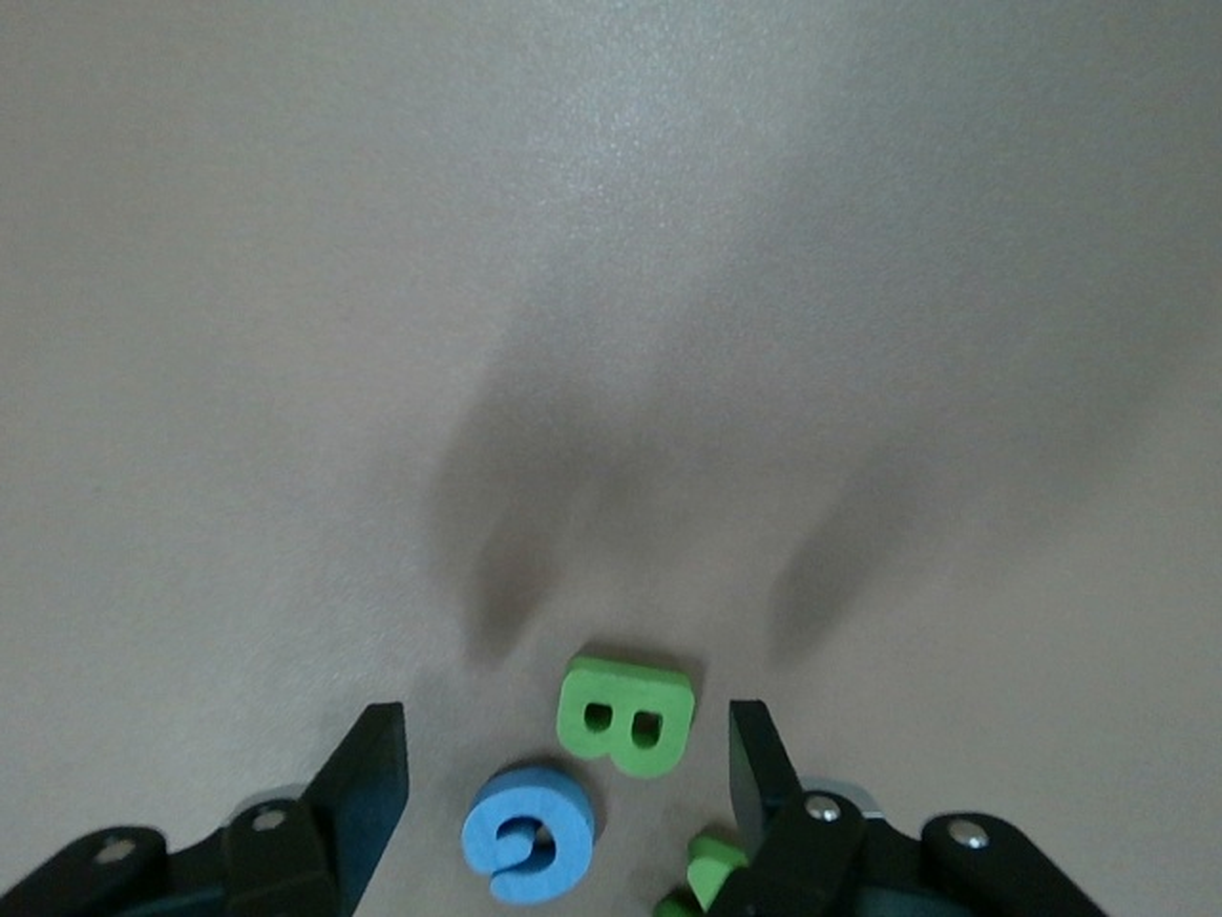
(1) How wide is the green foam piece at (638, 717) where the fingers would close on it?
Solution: 0.031 m
